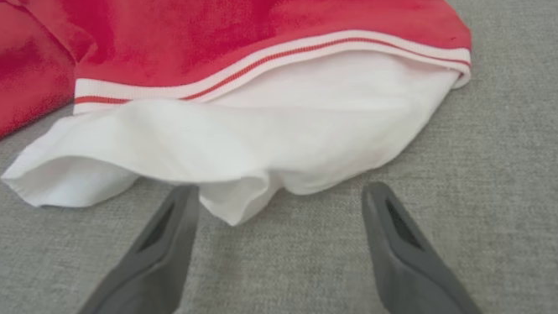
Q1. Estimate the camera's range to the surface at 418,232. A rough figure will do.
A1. 9 centimetres

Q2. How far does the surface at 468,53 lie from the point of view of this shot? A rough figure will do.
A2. 16 centimetres

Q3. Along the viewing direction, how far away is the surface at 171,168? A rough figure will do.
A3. 12 centimetres

